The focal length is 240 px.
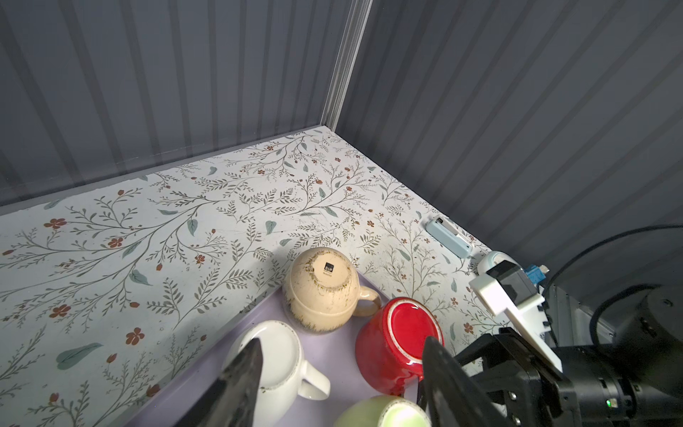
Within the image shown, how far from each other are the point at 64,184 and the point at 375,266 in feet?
1.682

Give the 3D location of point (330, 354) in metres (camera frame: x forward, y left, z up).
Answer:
(0.316, 0.015, -0.173)

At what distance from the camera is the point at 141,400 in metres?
0.236

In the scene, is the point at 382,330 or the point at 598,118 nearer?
the point at 382,330

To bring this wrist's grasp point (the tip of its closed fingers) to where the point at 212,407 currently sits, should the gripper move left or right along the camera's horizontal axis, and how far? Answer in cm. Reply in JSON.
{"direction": "left", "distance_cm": 3.3}

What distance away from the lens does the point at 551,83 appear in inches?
17.84

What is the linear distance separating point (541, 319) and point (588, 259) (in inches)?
17.64

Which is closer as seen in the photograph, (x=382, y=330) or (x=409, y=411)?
(x=409, y=411)

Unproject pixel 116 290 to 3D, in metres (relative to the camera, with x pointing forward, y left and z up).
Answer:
(0.290, 0.274, -0.087)

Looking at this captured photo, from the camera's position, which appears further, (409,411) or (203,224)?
(203,224)

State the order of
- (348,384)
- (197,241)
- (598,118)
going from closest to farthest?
(348,384) → (197,241) → (598,118)

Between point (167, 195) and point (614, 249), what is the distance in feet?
2.829

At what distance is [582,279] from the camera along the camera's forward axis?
1.782 ft

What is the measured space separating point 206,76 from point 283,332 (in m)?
0.441

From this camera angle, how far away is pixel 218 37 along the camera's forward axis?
409mm

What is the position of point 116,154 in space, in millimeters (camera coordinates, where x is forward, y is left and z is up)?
(400, 377, 93)

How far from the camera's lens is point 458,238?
53.2 centimetres

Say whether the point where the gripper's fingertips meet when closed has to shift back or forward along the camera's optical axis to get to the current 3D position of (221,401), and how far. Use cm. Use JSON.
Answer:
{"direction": "back", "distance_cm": 3.0}

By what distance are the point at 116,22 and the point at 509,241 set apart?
32.65 inches

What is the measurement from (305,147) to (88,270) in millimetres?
463

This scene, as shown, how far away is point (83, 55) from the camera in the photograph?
306mm

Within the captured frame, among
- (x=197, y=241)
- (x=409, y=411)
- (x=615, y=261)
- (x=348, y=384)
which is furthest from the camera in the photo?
(x=615, y=261)

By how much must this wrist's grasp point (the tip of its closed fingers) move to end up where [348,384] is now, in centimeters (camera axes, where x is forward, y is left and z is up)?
(20.6, -0.9, -14.9)

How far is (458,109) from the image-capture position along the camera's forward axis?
1.847 feet

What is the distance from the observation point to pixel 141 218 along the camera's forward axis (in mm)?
360

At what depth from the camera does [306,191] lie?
20.46 inches

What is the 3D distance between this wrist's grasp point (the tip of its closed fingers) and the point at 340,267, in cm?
21.0
